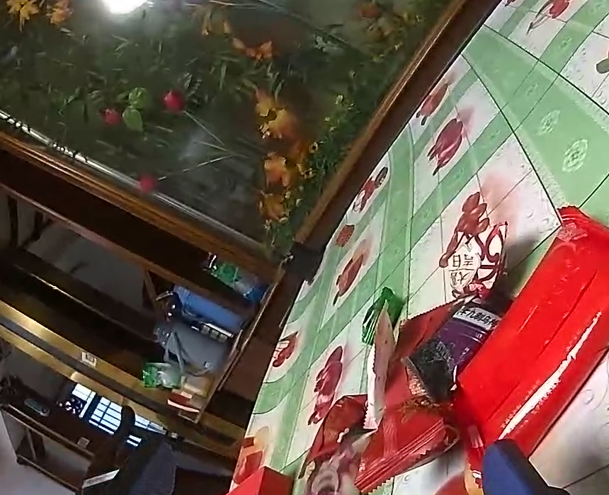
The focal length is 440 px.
Input: Which is closer to the camera if you compare the long red packet near (x=546, y=337) and the point at (x=228, y=55)?
Output: the long red packet near (x=546, y=337)
Input: Which is closer to the camera if you compare the point at (x=491, y=95) and the point at (x=144, y=411)?
Output: the point at (x=491, y=95)
Input: Which is closer to the camera if you compare the point at (x=103, y=216) and the point at (x=38, y=76)?
Output: the point at (x=38, y=76)
Input: Which is closer to the camera if you compare the point at (x=25, y=282) and the point at (x=408, y=344)?
Output: the point at (x=408, y=344)
Input: Distance from the point at (x=228, y=55) to the long red packet near (x=546, y=337)?
Output: 1.42 m
